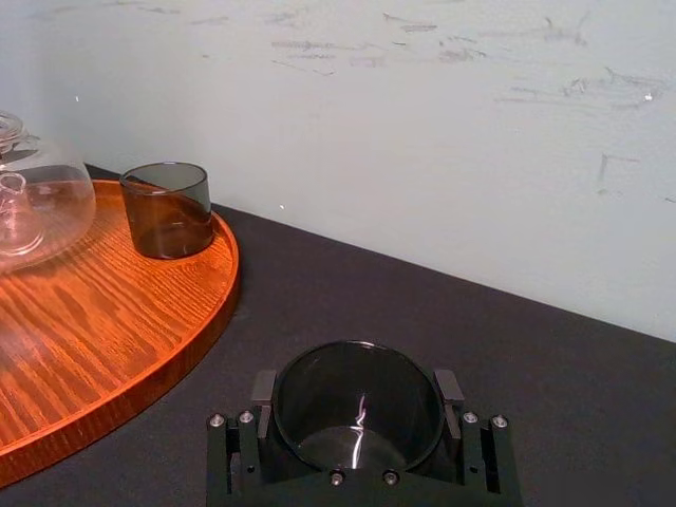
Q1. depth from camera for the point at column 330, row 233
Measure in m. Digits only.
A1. 0.402

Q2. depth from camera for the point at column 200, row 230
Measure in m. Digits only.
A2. 0.342

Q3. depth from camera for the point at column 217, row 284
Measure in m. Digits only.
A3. 0.311

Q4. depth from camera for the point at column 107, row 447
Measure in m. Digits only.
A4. 0.197

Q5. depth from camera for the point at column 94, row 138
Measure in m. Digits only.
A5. 0.509

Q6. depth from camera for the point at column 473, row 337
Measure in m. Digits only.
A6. 0.283

